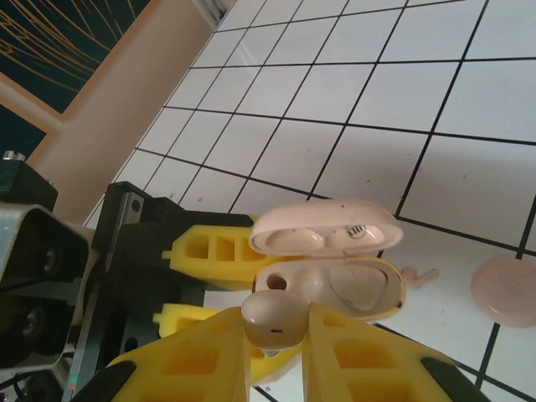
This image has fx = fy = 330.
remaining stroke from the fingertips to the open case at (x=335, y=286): 2.1cm
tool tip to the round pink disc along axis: 11.4cm
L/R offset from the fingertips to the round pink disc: Right 16.8cm
